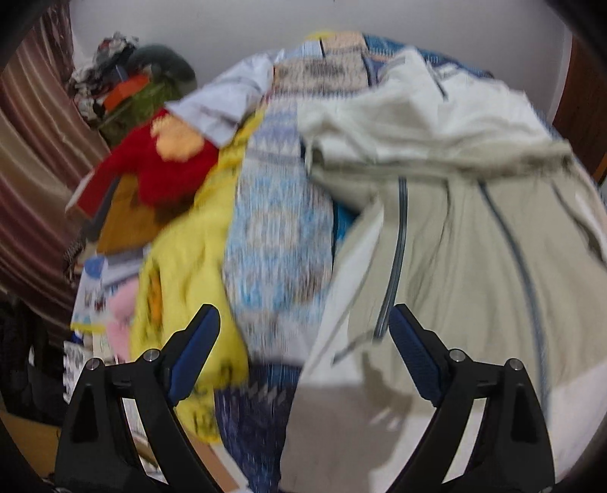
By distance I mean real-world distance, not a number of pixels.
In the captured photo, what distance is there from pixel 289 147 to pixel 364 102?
132mm

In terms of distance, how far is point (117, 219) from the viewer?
1.431 feet

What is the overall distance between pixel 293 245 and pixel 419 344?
172 millimetres

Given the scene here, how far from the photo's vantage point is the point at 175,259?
214mm

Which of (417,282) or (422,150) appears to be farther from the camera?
(422,150)

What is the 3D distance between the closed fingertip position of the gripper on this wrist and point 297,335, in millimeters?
98

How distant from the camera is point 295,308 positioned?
0.723 ft

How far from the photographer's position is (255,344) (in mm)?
197

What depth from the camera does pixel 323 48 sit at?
51.7 centimetres

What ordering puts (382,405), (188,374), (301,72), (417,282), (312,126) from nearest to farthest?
(188,374) < (382,405) < (417,282) < (312,126) < (301,72)

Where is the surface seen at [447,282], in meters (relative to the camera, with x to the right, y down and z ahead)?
(0.147, 0.040, 0.207)

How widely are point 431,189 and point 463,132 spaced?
0.380 ft

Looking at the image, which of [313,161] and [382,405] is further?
[313,161]

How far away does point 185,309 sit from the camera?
0.563ft

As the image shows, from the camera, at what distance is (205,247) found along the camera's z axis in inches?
8.84

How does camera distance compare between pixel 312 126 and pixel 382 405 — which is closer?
pixel 382 405

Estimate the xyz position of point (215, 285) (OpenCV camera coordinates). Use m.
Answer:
(-0.080, 0.037, 0.194)

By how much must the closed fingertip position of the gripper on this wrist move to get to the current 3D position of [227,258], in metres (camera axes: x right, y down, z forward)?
(-0.074, -0.021, 0.084)

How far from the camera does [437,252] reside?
0.234m

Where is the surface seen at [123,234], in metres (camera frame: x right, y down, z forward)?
(-0.410, -0.023, 0.410)

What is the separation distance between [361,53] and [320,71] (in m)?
0.163

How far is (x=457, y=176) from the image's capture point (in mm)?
256

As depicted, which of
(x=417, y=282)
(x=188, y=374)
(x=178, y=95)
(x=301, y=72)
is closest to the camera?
(x=188, y=374)

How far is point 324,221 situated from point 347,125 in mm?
145

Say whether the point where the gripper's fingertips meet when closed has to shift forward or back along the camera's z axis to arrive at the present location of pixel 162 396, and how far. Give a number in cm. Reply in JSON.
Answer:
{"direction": "back", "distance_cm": 8.2}

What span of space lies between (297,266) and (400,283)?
0.365 ft

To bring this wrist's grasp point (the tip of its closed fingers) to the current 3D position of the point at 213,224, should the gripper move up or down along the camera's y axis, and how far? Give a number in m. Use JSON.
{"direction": "up", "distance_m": 0.057}
